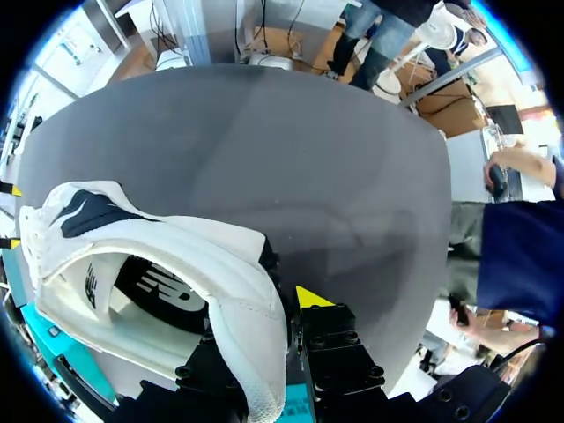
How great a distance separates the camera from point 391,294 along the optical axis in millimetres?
318

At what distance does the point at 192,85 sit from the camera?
244 millimetres

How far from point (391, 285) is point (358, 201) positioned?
19.7 centimetres

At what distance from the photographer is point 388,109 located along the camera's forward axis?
12.17 inches

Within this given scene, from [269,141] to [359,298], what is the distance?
0.316 meters

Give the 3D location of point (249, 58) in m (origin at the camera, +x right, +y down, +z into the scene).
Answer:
(-0.149, -0.760, 0.656)

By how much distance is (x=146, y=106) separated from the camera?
0.230 metres

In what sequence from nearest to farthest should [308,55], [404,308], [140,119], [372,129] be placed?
[140,119] → [372,129] → [404,308] → [308,55]

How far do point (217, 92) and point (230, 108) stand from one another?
0.151 feet

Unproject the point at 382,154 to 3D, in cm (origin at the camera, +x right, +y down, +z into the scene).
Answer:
(19.5, -11.7, 30.5)

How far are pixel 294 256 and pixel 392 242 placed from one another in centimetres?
19.8

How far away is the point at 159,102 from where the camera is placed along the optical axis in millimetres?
235

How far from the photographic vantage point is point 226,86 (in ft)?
0.837

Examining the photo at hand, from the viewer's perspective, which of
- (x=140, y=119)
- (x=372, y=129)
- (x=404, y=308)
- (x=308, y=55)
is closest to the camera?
(x=140, y=119)

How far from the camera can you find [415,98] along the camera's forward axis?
32.44 inches

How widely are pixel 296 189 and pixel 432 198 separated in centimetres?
34.0

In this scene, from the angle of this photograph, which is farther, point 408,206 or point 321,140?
point 408,206

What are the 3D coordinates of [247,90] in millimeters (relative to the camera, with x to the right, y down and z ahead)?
(-57, -212, 261)

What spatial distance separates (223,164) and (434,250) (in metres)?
0.504

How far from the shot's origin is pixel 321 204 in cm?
28.6

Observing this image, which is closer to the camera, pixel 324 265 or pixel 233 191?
pixel 233 191

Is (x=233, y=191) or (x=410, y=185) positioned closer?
(x=233, y=191)

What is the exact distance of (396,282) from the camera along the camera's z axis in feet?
1.045
